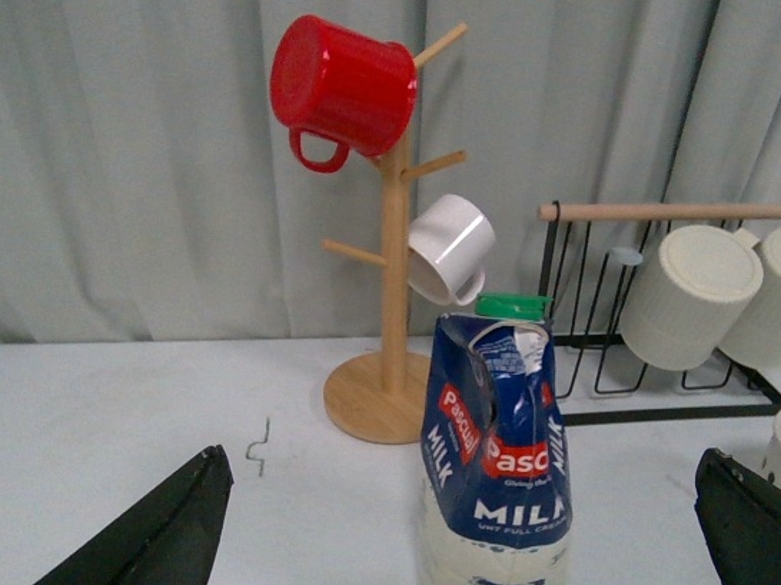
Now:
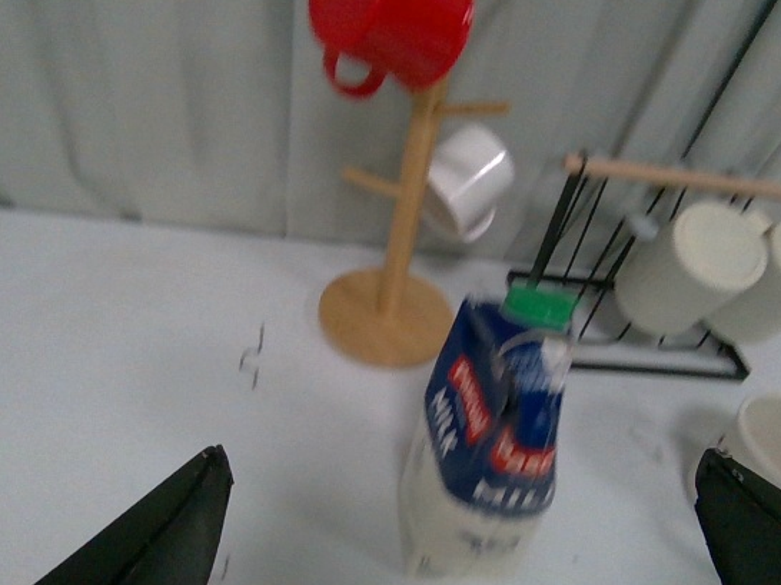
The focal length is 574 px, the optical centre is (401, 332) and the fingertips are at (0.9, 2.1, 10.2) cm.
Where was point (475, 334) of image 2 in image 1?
[453, 347]
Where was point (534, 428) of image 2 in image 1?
[515, 416]
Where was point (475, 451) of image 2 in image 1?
[468, 471]
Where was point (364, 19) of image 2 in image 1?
[313, 92]
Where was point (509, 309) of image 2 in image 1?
[482, 314]
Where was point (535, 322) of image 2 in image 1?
[505, 316]
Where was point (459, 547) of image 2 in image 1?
out of view
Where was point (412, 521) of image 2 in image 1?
out of view
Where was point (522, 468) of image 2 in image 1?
[515, 472]
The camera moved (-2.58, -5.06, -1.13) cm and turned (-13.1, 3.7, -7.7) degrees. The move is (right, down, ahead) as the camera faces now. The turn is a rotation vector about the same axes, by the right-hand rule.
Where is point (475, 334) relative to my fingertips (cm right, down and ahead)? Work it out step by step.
In image 1: (453, 347)
Lens distortion: small
With the camera's turn undone = (453, 347) rotated by (13.1, -3.7, 7.7) degrees = (423, 219)
Parallax in y = 219 - 334 = -115 px
Pixels from centre = 219 - 332 = -113 px
Depth = (focal length * move down - pixels from centre * move ahead) / parallax = (574 * (-5.06) - (-113) * (-1.13)) / (-115) = (-2904.44 - 127.69) / (-115) = -3032.13 / (-115) = 26.4 cm
Right of the camera = (x - centre x) * depth / focal length = (475 - 401) * 26.4 / 574 = 3.4 cm
Down from the camera = (y - centre y) * depth / focal length = (334 - 332) * 26.4 / 574 = 0.1 cm
Offset = (right, down, depth) - fingertips = (3.4, 0.1, 26.4) - (0.9, 2.1, 10.2) = (2.5, -2.0, 16.2) cm
Between the fingers? no
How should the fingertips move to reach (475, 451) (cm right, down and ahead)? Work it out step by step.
In image 1: (468, 471)
Lens distortion: small
With the camera's turn undone = (468, 471) rotated by (13.1, -3.7, 7.7) degrees = (419, 342)
Parallax in y = 342 - 451 = -109 px
Pixels from centre = 342 - 332 = 10 px
Depth = (focal length * move down - pixels from centre * move ahead) / parallax = (574 * (-5.06) - 10 * (-1.13)) / (-109) = (-2904.44 - (-11.3)) / (-109) = -2893.14 / (-109) = 26.5 cm
Right of the camera = (x - centre x) * depth / focal length = (475 - 401) * 26.5 / 574 = 3.4 cm
Down from the camera = (y - centre y) * depth / focal length = (451 - 332) * 26.5 / 574 = 5.5 cm
Offset = (right, down, depth) - fingertips = (3.4, 5.5, 26.5) - (0.9, 2.1, 10.2) = (2.5, 3.4, 16.3) cm
Between the fingers? no
